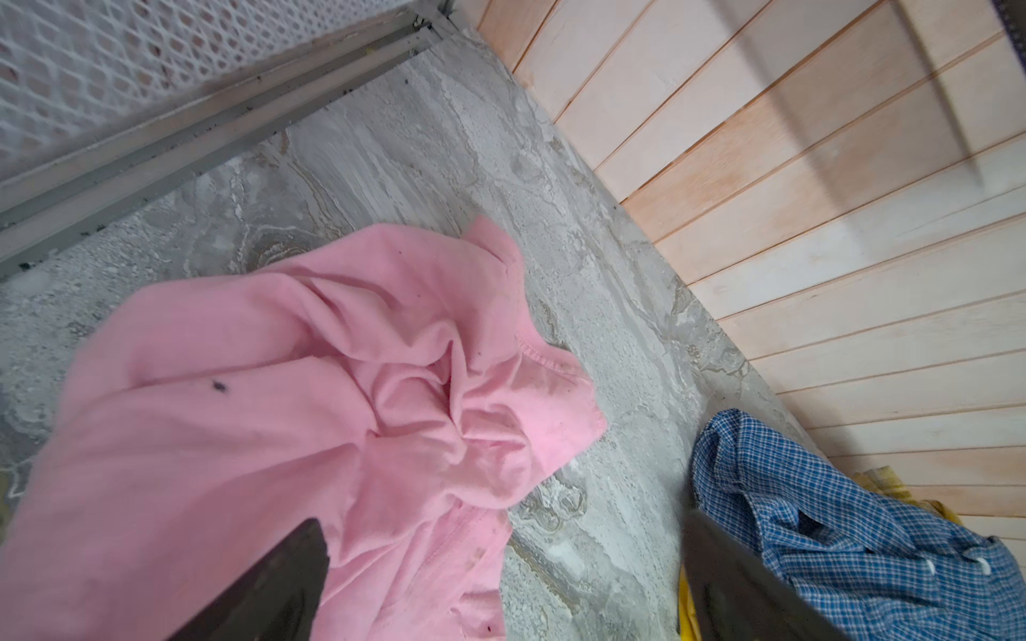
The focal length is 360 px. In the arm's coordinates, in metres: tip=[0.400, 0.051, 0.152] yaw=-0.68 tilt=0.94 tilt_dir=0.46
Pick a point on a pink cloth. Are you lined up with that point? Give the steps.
Pink cloth: at (350, 385)
Where the gripper would land if lowered vertically: (397, 508)
Offset right in the image ≈ -0.027 m
Offset up in the image ≈ 0.055 m
Image right, in the arm's axes = (cos(yaw), sin(yaw)) = (cos(-0.68), sin(-0.68)) = (0.778, -0.629)
Image up, in the arm's axes = (-sin(yaw), cos(yaw)) = (0.629, 0.778)
Move = offset right × image right + offset up × image up = -0.027 × (0.778, -0.629) + 0.055 × (0.629, 0.778) = (0.014, 0.060) m
Goal = tip + move = (0.400, 0.051) + (0.014, 0.060) = (0.414, 0.111) m
Distance to move = √(0.014² + 0.060²) = 0.062 m
Lined up (within 0.02 m)? 0.062 ≥ 0.02, so no
